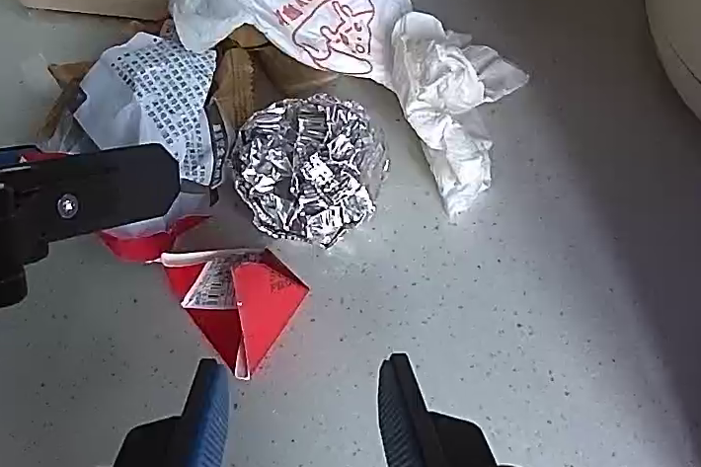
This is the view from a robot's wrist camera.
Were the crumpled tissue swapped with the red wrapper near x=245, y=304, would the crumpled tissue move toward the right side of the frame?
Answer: no
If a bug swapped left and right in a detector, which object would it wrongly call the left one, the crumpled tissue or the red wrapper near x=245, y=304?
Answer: the crumpled tissue
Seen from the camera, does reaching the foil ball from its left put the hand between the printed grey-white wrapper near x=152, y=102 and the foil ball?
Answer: yes
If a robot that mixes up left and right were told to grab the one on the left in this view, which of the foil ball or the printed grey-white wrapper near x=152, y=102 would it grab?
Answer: the foil ball
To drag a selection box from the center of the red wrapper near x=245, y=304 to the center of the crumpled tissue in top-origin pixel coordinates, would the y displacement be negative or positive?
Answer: negative
